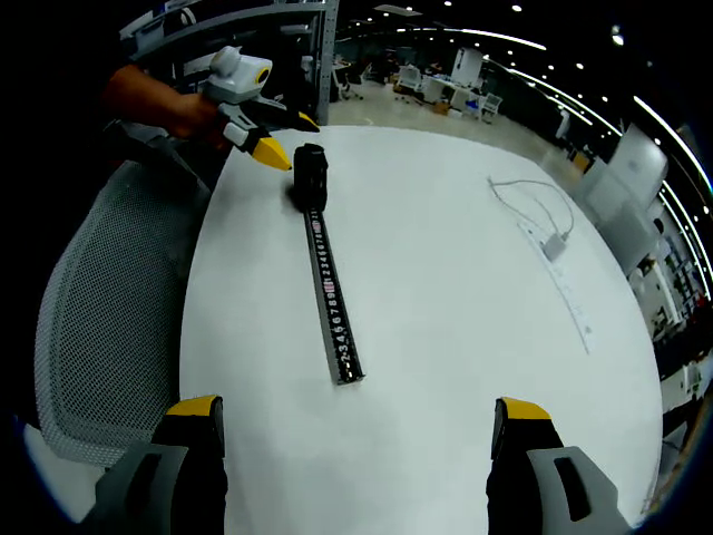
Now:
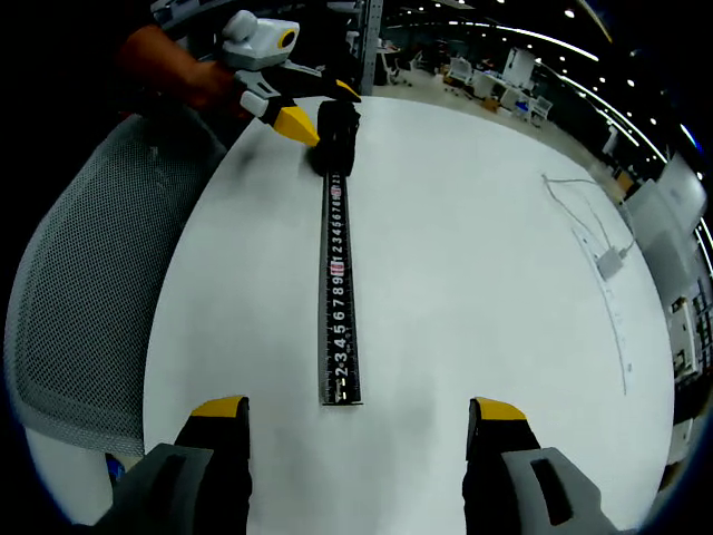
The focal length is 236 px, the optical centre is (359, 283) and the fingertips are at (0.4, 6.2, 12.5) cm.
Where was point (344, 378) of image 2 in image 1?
[348, 362]
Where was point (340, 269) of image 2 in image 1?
[331, 287]
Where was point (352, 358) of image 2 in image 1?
[351, 347]
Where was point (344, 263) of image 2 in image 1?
[333, 282]
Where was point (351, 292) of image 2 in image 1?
[342, 303]
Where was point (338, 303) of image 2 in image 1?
[334, 312]
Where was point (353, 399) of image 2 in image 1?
[358, 375]
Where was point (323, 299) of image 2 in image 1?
[323, 311]
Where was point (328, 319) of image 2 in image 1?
[329, 324]
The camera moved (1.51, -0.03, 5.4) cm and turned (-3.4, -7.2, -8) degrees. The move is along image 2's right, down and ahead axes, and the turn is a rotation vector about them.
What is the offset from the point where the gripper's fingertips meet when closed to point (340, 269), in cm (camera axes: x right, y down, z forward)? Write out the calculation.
In image 1: (331, 287)
Lens distortion: small
With the camera's turn undone = (331, 287) rotated by (3.4, 7.2, 8) degrees = (361, 271)
Disparity in x = 361 − 340 = 21 px
Pixels from centre = 361 − 359 = 2 px
Depth = (focal length × move right − pixels from centre × move ahead) / disparity = (236 × 1.51 − 2 × 5.4) / 21 = (356.36 − 10.8) / 21 = 345.56 / 21 = 16.5 cm
Right of the camera = (x − centre x) × depth / focal length = (340 − 359) × 16.5 / 236 = -1.3 cm
Down from the camera = (y − centre y) × depth / focal length = (269 − 283) × 16.5 / 236 = -1.0 cm
From the fingertips = (right, down, depth) − fingertips = (-1.3, -1.0, 16.5) − (0.4, 6.2, 12.5) = (-1.7, -7.2, 4.0) cm
If I closed now, would that point be between the fingertips? no
